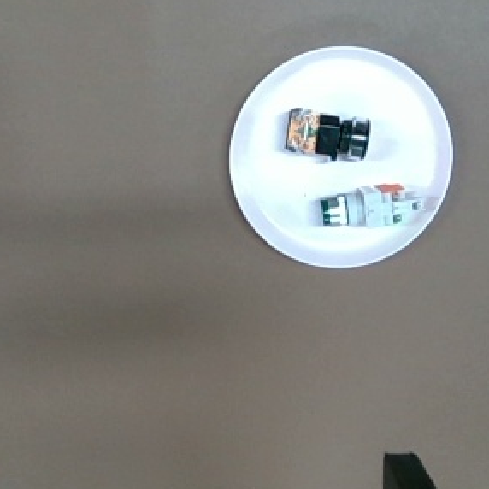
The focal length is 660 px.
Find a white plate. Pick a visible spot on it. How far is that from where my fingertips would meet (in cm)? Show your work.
Where the fingertips would meet: at (187, 467), depth ≈ 16.4 cm
White plate: at (279, 185), depth ≈ 56.6 cm
Forward = object depth - fingertip depth = 56.6 - 16.4 = 40.2 cm
Right of the fingertips ≈ 5.2 cm
Down from the fingertips ≈ -9.5 cm
Straight-line distance = sqrt(forward^2 + right^2 + down^2) = sqrt(40.2^2 + 5.2^2 + (-9.5)^2) = 41.6 cm
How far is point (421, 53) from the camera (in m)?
0.545
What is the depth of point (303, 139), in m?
0.533
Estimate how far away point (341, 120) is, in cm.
55.1
